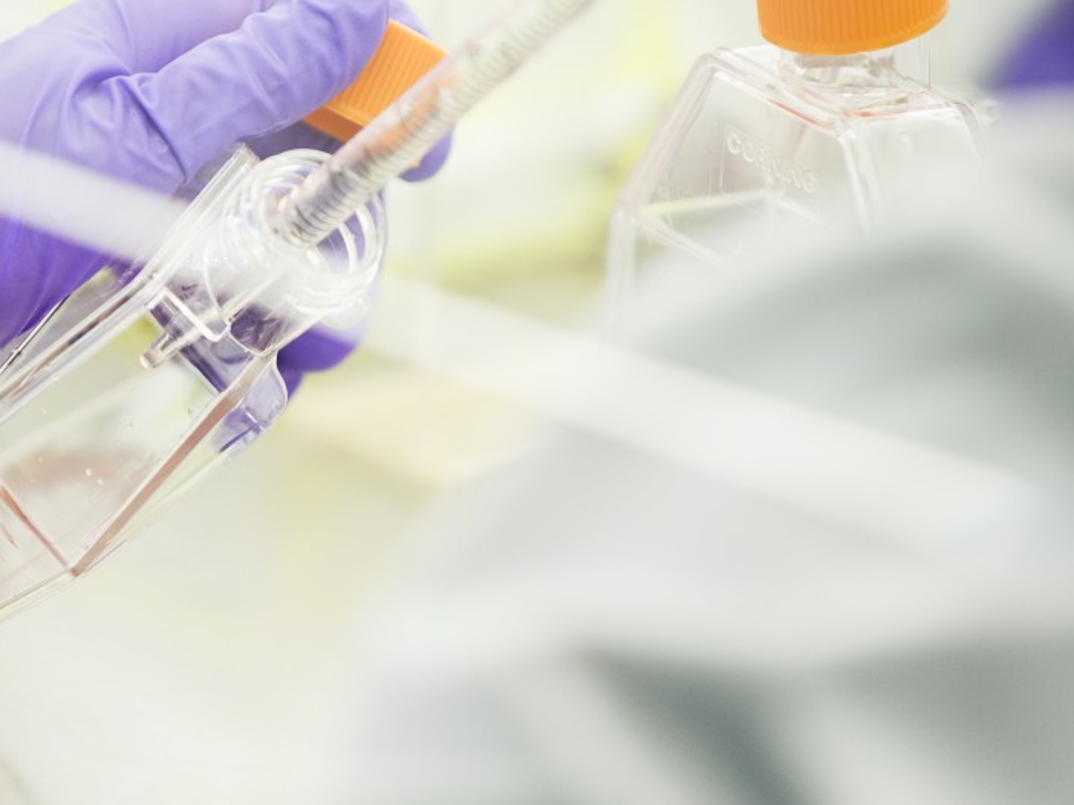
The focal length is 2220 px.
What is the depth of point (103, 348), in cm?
40.8
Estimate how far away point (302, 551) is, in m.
0.49
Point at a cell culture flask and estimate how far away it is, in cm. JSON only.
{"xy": [9, 461], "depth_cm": 41.6}
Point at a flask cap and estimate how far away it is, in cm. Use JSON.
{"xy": [377, 83], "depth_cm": 42.1}
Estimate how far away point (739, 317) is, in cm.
27.4
